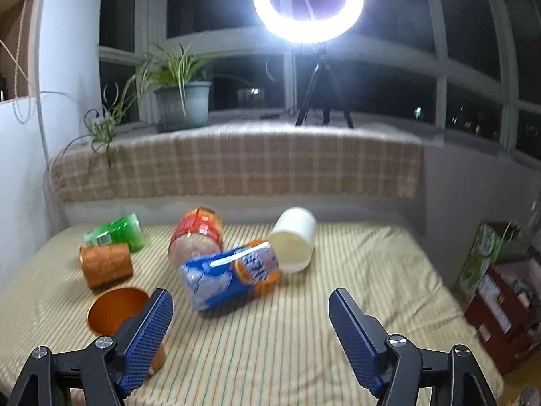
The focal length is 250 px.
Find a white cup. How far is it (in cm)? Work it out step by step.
Position in the image: (294, 239)
Edge pixels: (266, 237), (314, 242)
Size in the image = sqrt((314 - 266)**2 + (242 - 237)**2) = 48 px
Real size ~ 7.1 cm
Depth = focal length * real size / size in the image = 250 * 7.1 / 48 = 37.0 cm
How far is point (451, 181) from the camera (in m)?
0.45
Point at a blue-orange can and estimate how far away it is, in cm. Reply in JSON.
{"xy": [229, 274], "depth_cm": 30.0}
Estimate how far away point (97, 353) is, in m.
0.06
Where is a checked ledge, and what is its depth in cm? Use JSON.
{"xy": [235, 163], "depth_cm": 48.4}
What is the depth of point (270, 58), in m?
1.00
